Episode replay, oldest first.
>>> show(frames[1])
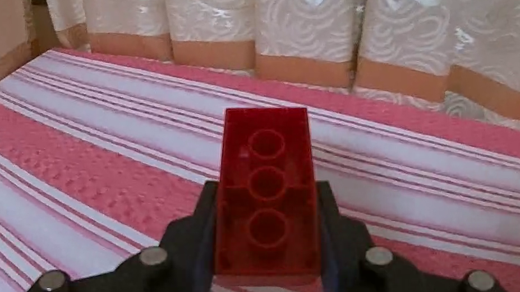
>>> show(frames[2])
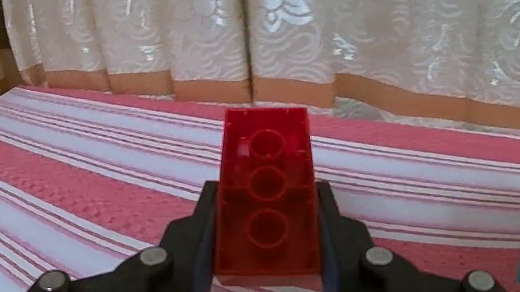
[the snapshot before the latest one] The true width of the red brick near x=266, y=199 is 3 cm.
